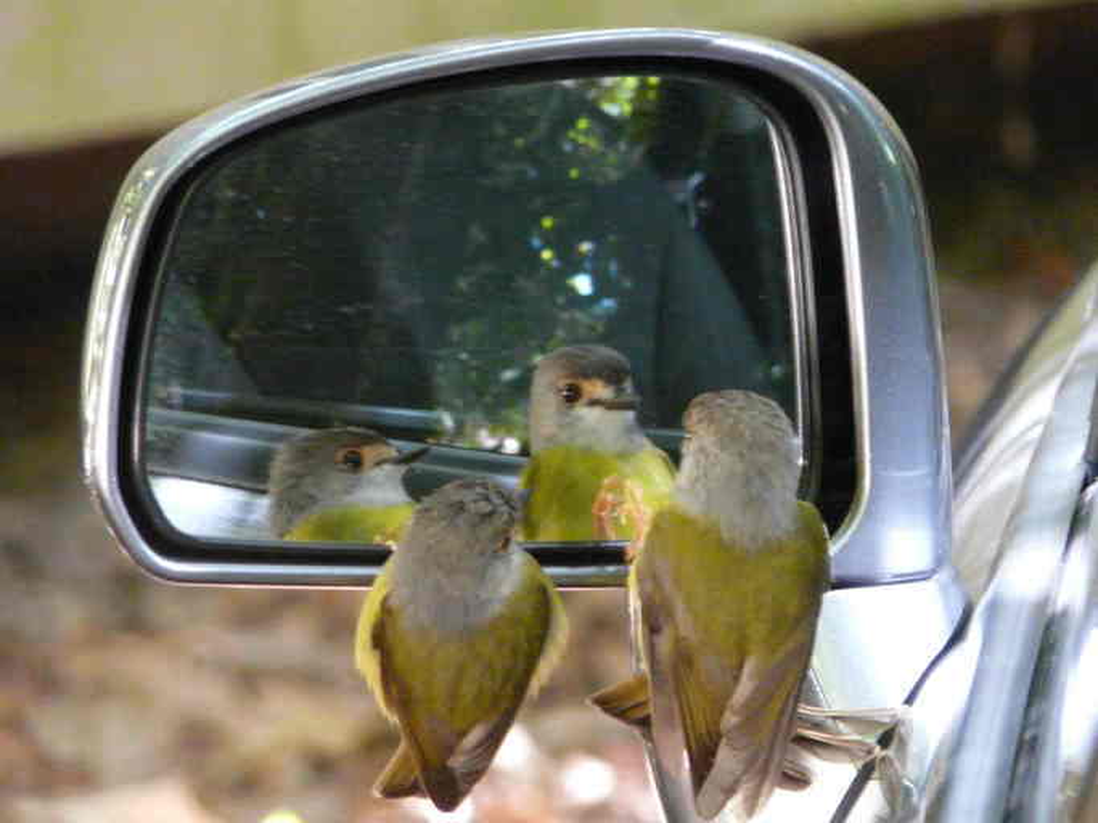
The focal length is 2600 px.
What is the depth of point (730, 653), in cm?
58.9
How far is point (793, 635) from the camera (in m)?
0.60
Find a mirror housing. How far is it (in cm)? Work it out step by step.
Pixel: (835, 319)
Endpoints: (89, 325), (931, 293)
Apparent span = sqrt((931 - 89)^2 + (325 - 293)^2) = 843 px
Real span: about 23.5 cm
Depth = focal length * real span / apparent span = 2600 * 23.5 / 843 = 72.5 cm
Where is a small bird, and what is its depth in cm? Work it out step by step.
Pixel: (455, 638)
Endpoints: (436, 806), (481, 481)
Apparent span = sqrt((481 - 436)^2 + (806 - 481)^2) = 328 px
Real span: about 7.5 cm
Depth = focal length * real span / apparent span = 2600 * 7.5 / 328 = 59.5 cm
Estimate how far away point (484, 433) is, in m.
0.74
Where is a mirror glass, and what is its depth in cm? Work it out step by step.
Pixel: (465, 277)
Endpoints: (147, 364), (788, 195)
Apparent span = sqrt((788 - 147)^2 + (364 - 195)^2) = 663 px
Real span: about 20.2 cm
Depth = focal length * real span / apparent span = 2600 * 20.2 / 663 = 79.2 cm
